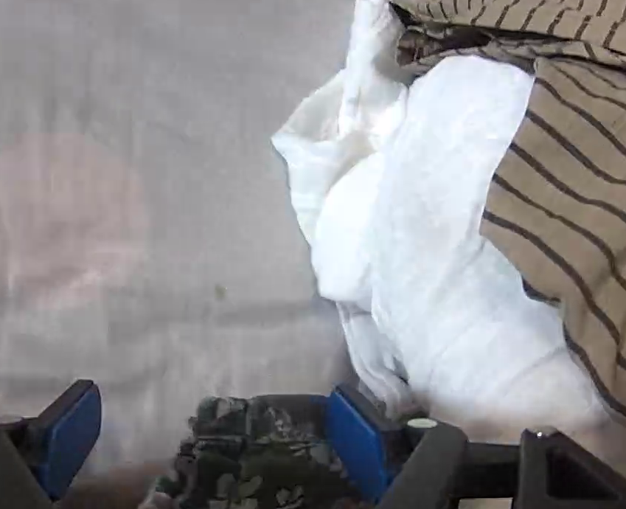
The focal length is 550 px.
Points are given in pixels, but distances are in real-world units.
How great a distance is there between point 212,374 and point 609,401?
0.151 m

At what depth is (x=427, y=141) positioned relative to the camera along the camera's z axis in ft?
0.686

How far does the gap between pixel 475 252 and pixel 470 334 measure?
27 mm

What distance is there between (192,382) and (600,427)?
15.3cm

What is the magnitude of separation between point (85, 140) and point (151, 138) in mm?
29

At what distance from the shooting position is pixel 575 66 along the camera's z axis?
186 millimetres

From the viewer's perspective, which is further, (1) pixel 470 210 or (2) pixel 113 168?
(2) pixel 113 168

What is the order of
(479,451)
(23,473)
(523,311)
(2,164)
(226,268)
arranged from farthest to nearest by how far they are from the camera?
(226,268), (2,164), (523,311), (479,451), (23,473)

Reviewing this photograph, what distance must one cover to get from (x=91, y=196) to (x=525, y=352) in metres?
0.172

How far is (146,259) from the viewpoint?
217 millimetres

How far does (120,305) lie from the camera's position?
208 mm

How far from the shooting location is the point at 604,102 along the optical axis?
6.58 inches

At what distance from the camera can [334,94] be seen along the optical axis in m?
0.276

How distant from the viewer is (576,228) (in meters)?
0.152

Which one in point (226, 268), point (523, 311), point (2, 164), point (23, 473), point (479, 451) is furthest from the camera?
point (226, 268)

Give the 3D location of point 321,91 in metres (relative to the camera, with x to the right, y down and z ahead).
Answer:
(0.006, -0.084, 0.278)

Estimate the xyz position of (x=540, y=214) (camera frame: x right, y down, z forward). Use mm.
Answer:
(71, -12, 162)

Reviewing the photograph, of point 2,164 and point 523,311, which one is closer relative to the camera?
point 523,311

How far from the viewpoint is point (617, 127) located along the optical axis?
160 millimetres

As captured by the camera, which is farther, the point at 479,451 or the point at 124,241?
the point at 124,241

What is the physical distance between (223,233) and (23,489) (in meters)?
0.179

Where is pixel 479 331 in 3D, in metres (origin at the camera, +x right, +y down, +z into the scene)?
(0.055, 0.024, 0.174)

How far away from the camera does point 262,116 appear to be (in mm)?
259
